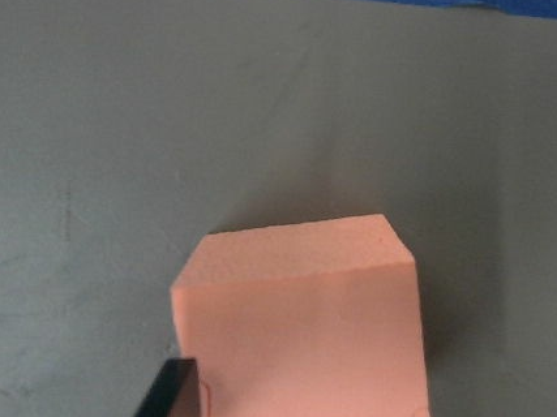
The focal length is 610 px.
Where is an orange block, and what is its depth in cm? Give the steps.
Location: (298, 318)
Endpoints: (197, 359), (421, 336)
Size in pixels = √((421 − 197)² + (359 − 336)²) = 225 px
Real size ≈ 5.4 cm
Depth = focal length × real size ÷ size in pixels = 610 × 5.4 ÷ 225 = 14.6 cm
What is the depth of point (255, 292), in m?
0.15
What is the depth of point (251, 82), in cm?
19.6
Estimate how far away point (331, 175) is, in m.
0.20
